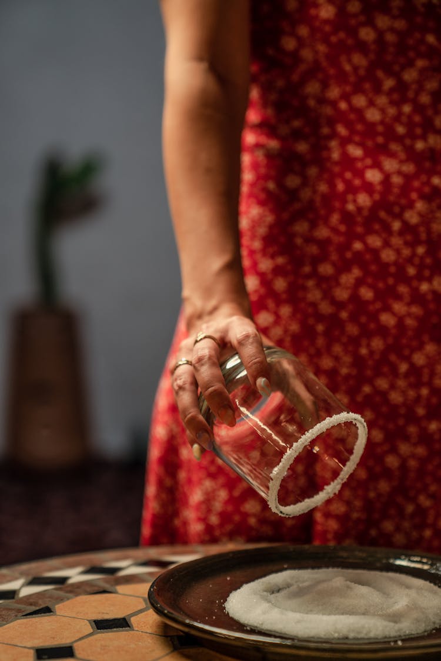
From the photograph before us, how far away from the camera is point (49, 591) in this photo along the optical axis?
2.05 feet

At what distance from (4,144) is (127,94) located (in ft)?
2.35

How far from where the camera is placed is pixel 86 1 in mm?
3684

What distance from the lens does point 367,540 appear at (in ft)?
2.87

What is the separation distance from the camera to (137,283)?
3.73 meters

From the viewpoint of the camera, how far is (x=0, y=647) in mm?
490

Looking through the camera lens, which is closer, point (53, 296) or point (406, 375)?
point (406, 375)

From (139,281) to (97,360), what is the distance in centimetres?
46

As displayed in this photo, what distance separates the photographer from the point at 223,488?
897 millimetres

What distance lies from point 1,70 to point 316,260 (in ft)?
11.1

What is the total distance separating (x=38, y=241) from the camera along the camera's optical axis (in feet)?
12.2

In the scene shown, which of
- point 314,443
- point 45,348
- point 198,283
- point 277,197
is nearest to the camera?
point 314,443

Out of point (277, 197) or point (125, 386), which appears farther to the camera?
point (125, 386)

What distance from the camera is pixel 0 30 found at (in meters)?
3.79

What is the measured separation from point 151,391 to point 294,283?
2.87m

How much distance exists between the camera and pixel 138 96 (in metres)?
3.65

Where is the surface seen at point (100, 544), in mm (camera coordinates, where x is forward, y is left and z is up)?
(2691, 444, -791)

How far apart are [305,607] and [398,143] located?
0.59 meters

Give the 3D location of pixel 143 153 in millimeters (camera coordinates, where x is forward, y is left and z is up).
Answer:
(3693, 391, 894)

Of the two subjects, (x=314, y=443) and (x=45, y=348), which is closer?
(x=314, y=443)

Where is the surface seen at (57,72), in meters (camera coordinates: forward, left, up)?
(3.74, 0.83, 1.32)

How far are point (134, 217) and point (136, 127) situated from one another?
17.9 inches

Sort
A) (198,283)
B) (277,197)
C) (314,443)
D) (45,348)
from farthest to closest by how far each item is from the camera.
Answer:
(45,348)
(277,197)
(198,283)
(314,443)
